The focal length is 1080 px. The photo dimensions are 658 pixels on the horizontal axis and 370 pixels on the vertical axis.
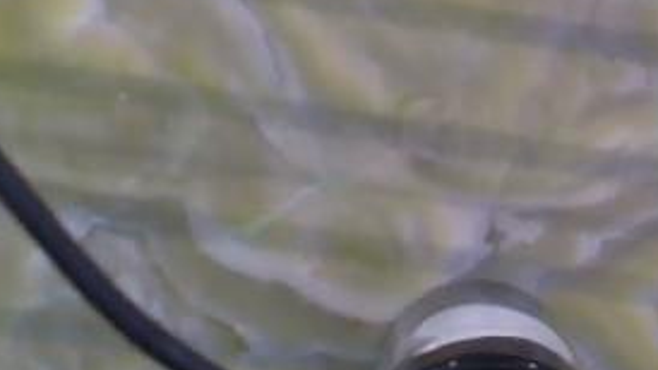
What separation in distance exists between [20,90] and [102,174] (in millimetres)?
37

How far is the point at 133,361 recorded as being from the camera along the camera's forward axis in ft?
1.218

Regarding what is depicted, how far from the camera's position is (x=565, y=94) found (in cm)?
34.9

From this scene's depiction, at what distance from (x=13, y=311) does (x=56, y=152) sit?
0.053 meters

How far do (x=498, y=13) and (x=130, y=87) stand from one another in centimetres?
12.1

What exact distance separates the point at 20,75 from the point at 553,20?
172 millimetres

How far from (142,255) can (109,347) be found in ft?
0.104

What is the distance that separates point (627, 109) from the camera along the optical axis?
0.347 metres

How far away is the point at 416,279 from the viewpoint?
1.178 ft

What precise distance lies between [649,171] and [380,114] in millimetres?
91

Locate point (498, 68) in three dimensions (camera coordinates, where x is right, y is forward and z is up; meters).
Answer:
(0.055, 0.351, 0.038)

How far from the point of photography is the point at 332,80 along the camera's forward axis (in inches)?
14.07

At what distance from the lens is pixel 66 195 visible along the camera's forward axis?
370 mm

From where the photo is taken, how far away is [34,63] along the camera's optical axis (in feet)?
1.207

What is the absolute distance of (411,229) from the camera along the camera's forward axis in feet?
1.175

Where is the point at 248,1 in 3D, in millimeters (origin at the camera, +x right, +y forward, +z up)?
(-26, 359, 59)

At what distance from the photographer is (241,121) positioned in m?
0.362

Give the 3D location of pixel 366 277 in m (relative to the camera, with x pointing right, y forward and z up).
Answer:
(0.012, 0.361, -0.031)
